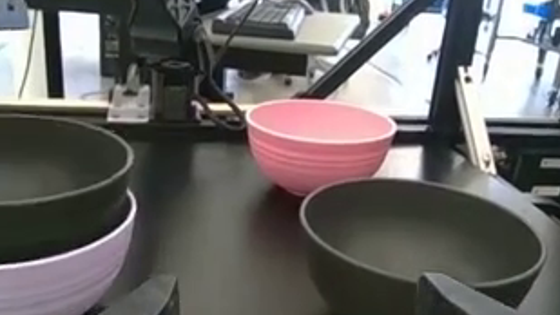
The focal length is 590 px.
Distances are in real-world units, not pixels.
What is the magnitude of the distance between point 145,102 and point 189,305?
43.7cm

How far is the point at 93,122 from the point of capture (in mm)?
746

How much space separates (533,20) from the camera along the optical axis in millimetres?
4532

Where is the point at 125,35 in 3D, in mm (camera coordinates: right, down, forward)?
(-190, -150, 724)

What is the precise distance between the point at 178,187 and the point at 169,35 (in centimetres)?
20.1

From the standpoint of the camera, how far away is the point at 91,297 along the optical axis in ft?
1.074

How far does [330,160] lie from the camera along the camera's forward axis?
0.540 meters

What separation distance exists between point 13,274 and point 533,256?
0.984 ft

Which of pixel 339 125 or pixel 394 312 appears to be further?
pixel 339 125

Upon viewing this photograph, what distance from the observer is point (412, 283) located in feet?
1.001

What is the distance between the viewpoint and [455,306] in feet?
0.294

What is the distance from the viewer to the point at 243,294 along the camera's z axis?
42.3cm

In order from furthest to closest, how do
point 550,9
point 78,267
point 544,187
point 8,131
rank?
point 550,9 → point 544,187 → point 8,131 → point 78,267

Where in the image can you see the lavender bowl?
[9,283]

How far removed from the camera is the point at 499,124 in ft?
2.862

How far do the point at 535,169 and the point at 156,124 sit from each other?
0.538 meters

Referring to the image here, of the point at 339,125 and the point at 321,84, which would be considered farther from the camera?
the point at 321,84

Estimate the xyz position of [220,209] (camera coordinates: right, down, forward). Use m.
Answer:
(-0.058, 0.050, 0.559)
